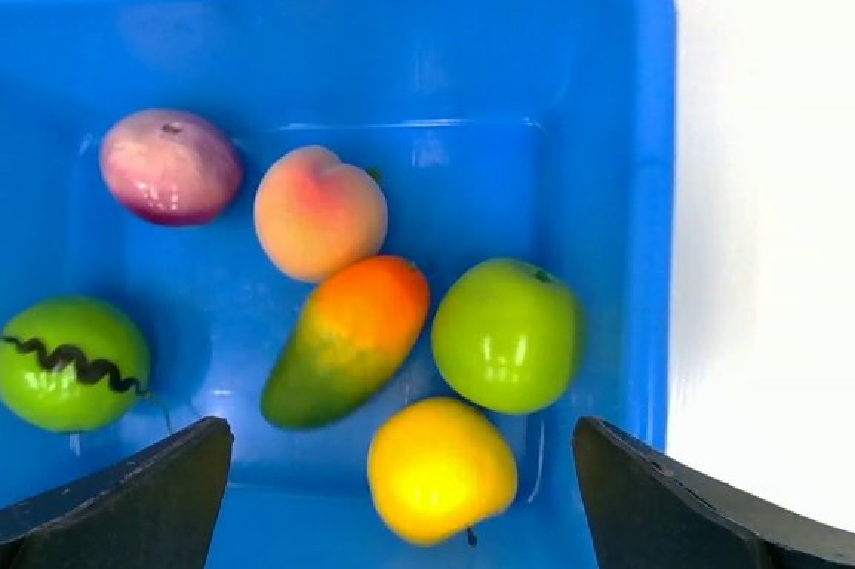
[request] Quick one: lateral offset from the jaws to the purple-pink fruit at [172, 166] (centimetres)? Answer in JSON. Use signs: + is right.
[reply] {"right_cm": -13.1}
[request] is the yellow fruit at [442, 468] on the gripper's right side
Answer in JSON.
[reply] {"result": true}
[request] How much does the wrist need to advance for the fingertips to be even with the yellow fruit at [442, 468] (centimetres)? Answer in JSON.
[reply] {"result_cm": 5.9}
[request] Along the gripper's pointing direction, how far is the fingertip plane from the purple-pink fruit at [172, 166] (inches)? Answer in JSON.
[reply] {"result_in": 8.1}
